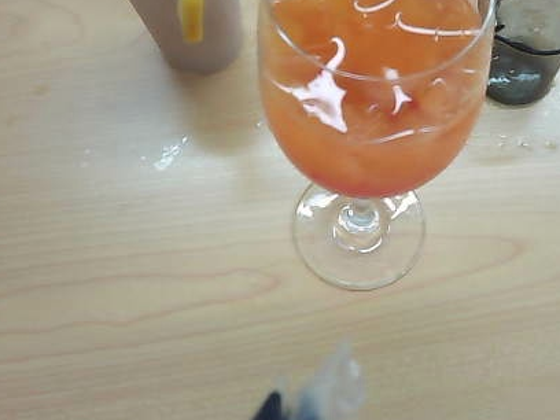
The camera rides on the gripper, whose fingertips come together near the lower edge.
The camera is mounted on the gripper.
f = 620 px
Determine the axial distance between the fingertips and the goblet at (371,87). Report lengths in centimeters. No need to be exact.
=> 10 centimeters
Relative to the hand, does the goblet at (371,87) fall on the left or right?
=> right
